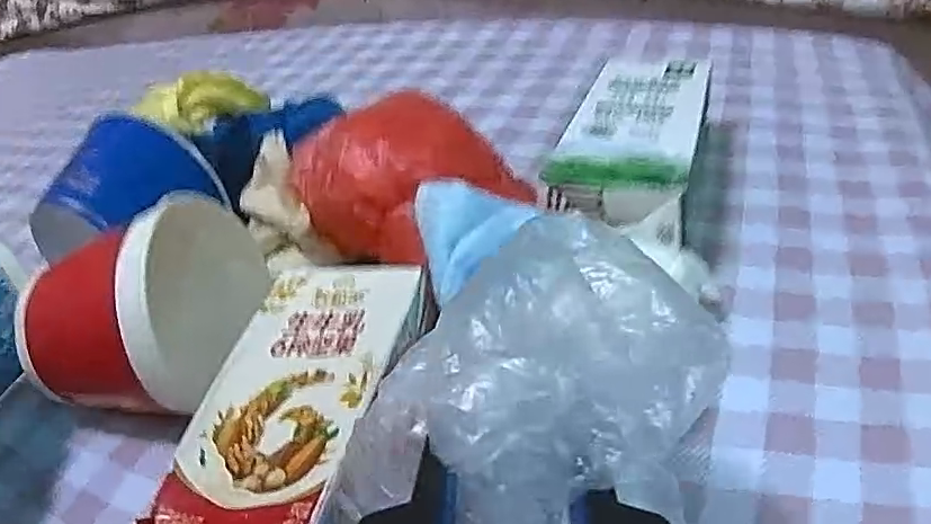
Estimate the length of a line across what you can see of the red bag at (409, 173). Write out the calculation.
True size ≈ 6.7 cm
Opposite edges: (315, 227), (480, 134)
Size in the image = √((480 - 315)² + (227 - 134)²) = 189 px
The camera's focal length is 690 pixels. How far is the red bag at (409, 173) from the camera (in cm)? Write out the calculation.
Distance from the camera = focal length · true size / size in the image = 690 · 6.7 / 189 = 24.5 cm
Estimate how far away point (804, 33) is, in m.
0.47
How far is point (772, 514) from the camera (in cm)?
16.4
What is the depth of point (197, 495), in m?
0.15
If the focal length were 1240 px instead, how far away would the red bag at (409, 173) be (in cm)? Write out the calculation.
Distance from the camera = focal length · true size / size in the image = 1240 · 6.7 / 189 = 44.0 cm
